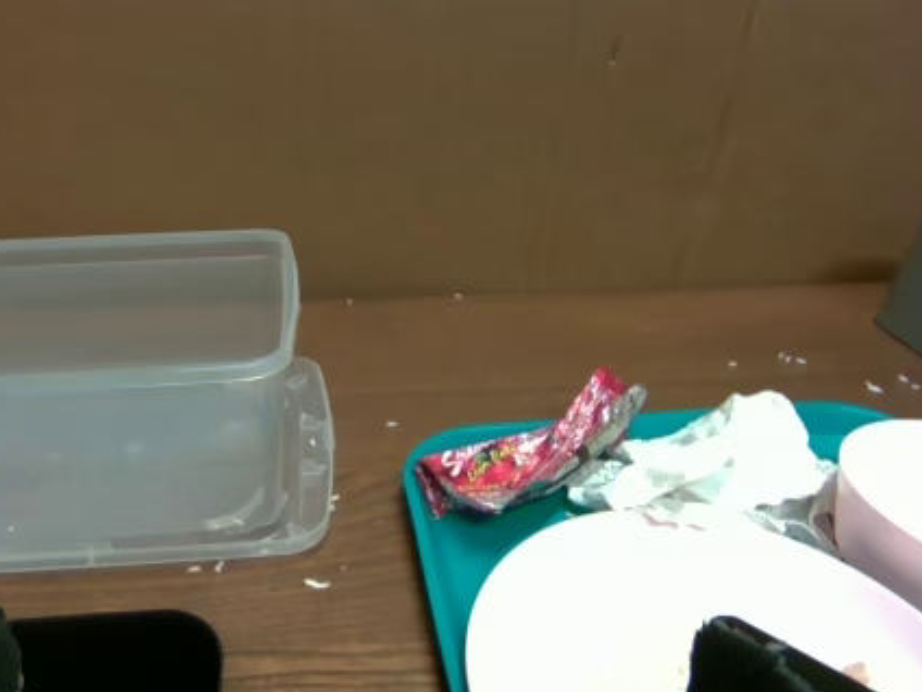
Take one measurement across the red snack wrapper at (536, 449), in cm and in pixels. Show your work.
Real size ~ 13.4 cm
Opposite edges: (428, 504), (644, 395)
Size in the image = sqrt((644 - 428)**2 + (504 - 395)**2) = 242 px
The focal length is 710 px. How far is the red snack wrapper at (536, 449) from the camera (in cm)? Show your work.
Depth = focal length * real size / size in the image = 710 * 13.4 / 242 = 39.3 cm
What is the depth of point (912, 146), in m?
0.579
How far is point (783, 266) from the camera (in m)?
0.628
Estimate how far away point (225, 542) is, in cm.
34.9
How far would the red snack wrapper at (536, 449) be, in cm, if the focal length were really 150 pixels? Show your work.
Depth = focal length * real size / size in the image = 150 * 13.4 / 242 = 8.3 cm
